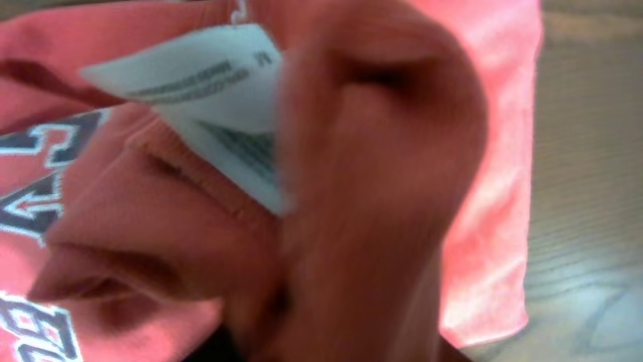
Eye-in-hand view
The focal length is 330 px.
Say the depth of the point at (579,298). 23.5 centimeters
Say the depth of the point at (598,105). 21.5 centimeters
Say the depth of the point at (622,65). 21.6 centimeters
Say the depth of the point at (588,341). 24.4 centimeters
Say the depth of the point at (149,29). 13.4 centimeters
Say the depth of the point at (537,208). 21.2 centimeters
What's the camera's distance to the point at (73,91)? 13.1 centimeters
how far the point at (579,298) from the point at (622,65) 16.4 centimeters
